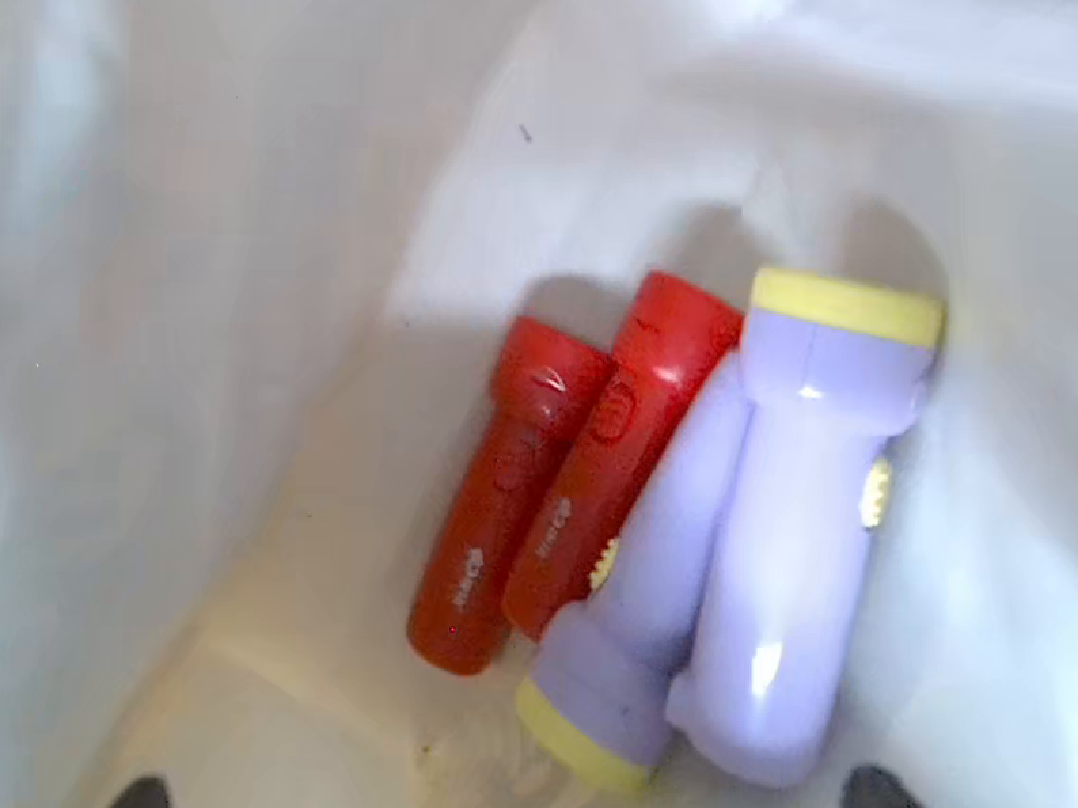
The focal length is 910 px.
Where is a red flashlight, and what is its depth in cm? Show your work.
Location: (546, 382)
Edge pixels: (437, 665), (567, 334)
Apparent size = sqrt((567 - 437)^2 + (665 - 334)^2) = 356 px
Real size ≈ 11.5 cm
Depth = focal length * real size / apparent size = 910 * 11.5 / 356 = 29.4 cm
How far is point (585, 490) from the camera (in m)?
0.290
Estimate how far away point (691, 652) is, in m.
0.250
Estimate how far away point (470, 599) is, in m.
0.312
